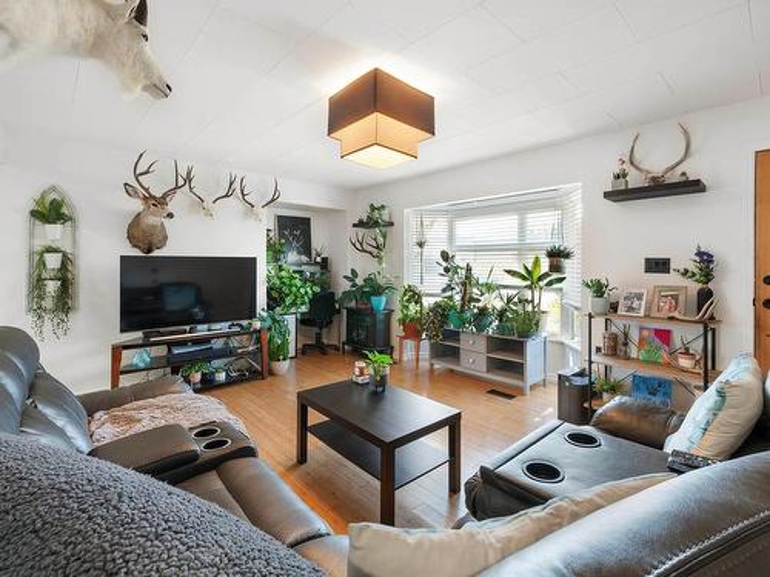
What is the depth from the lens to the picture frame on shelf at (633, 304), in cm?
303.9
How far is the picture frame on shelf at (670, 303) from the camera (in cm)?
286.9
